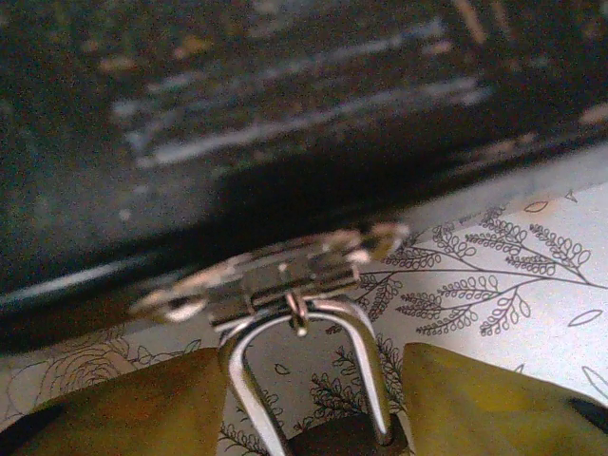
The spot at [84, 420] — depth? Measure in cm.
~6.1 centimetres
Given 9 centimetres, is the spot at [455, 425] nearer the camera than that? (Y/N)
Y
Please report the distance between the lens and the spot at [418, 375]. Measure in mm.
~81 millimetres
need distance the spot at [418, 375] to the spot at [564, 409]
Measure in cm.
~2.7 centimetres
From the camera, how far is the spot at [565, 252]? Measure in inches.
~4.3 inches
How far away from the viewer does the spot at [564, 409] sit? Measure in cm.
~6.0 centimetres
